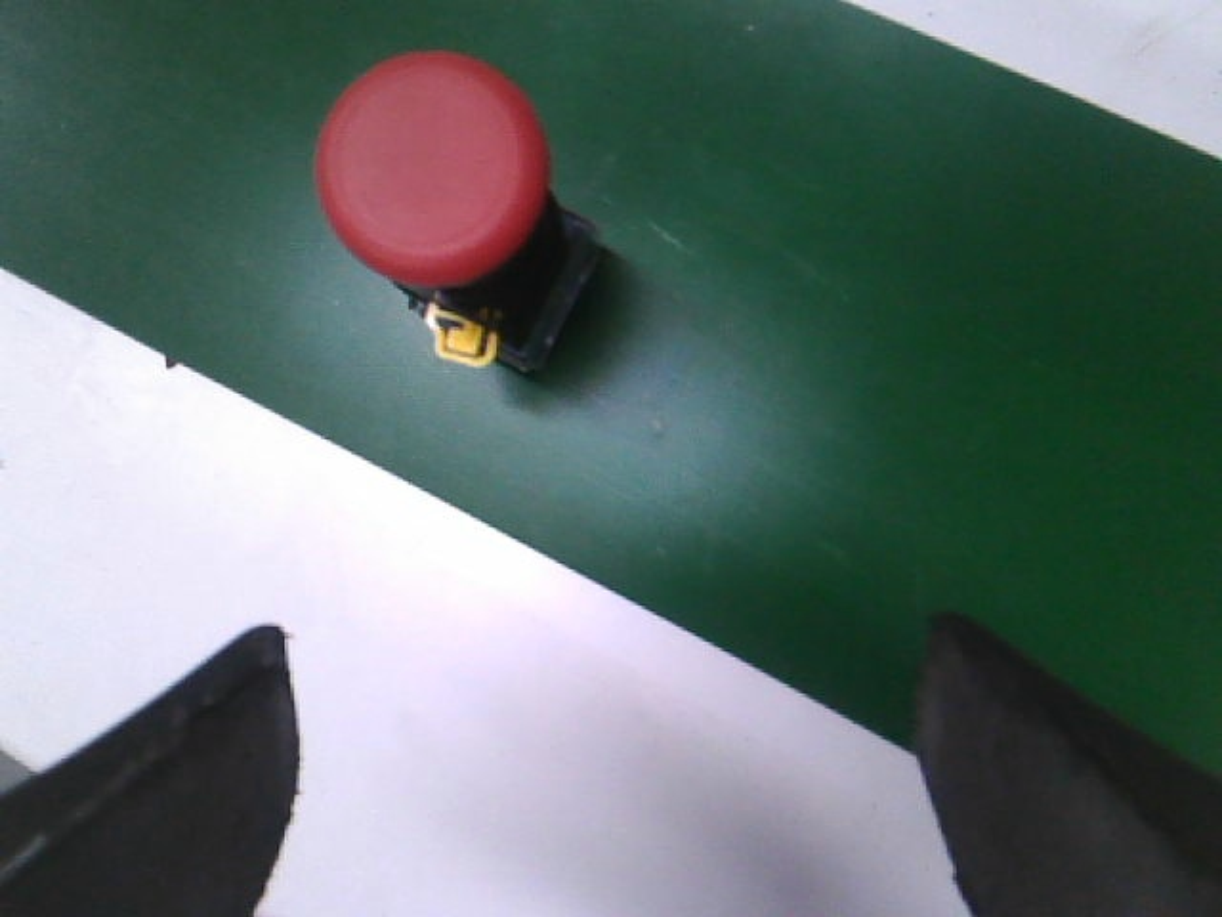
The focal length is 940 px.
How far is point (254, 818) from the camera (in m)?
0.102
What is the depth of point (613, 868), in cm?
27.5
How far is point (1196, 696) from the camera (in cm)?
20.3
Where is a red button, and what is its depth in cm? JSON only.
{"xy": [430, 170], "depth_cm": 13.2}
